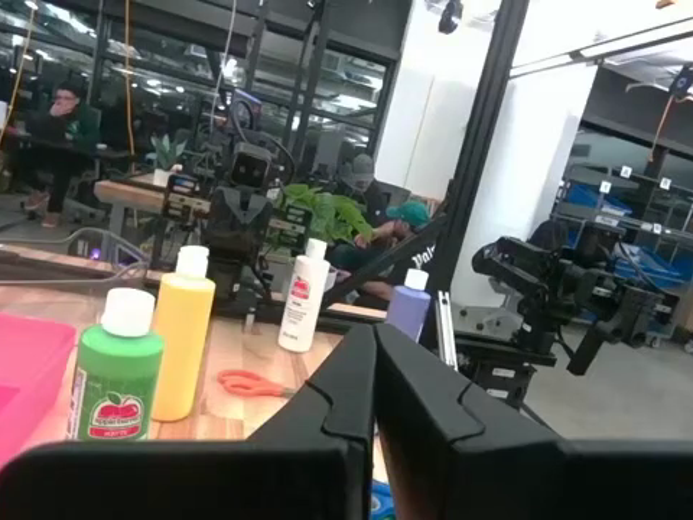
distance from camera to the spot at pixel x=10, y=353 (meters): 0.4
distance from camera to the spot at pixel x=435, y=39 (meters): 4.0
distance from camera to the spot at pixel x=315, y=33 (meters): 3.4
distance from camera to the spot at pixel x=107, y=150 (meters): 3.5
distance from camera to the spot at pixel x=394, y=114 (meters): 4.0
